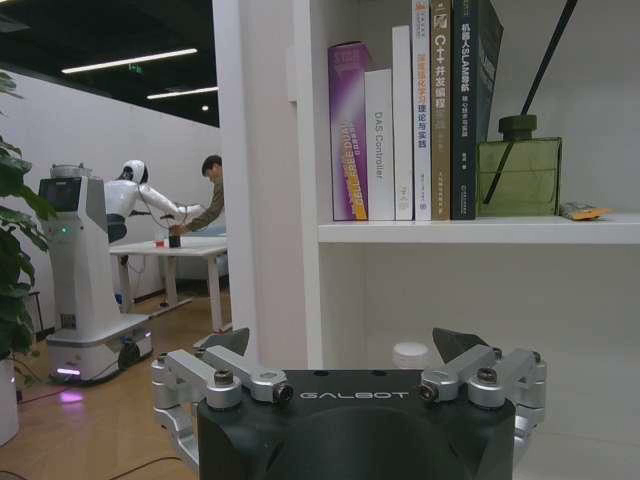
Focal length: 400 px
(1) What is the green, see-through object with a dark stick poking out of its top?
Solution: It looks like a glass reed diffuser bottle.
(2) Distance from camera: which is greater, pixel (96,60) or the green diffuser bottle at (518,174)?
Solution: Pixel (96,60)
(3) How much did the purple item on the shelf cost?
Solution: The photo can't show what it cost, so I can't tell.
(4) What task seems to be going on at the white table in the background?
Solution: A person seems to be working with a white robot at the table.
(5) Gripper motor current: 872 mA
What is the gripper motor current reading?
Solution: 872 mA
